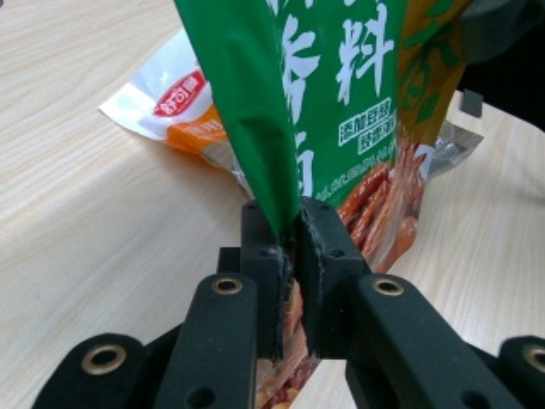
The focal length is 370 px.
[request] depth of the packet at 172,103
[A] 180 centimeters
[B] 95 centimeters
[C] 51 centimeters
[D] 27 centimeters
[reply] [D] 27 centimeters
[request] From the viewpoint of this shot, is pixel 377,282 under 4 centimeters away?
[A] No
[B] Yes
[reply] [A] No
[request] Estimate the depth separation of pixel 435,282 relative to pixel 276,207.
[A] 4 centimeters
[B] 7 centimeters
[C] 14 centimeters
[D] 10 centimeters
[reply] [C] 14 centimeters
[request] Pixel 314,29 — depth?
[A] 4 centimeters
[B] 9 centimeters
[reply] [B] 9 centimeters
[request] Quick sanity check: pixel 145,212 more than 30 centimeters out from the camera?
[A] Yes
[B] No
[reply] [B] No
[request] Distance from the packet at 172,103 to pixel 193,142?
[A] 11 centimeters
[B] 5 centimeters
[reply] [B] 5 centimeters
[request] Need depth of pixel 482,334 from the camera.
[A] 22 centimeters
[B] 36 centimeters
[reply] [A] 22 centimeters
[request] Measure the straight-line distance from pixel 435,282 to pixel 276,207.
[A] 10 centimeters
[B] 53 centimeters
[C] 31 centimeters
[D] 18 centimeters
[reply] [D] 18 centimeters
